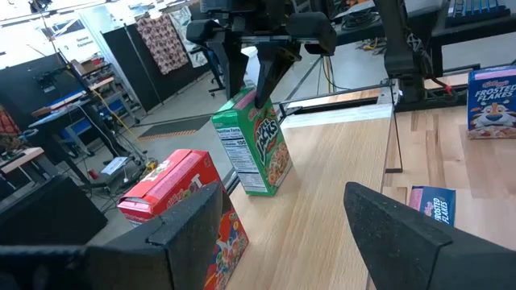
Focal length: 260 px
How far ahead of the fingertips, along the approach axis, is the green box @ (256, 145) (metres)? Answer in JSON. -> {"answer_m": 0.195}
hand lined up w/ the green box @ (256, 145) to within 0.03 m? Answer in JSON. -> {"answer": false}
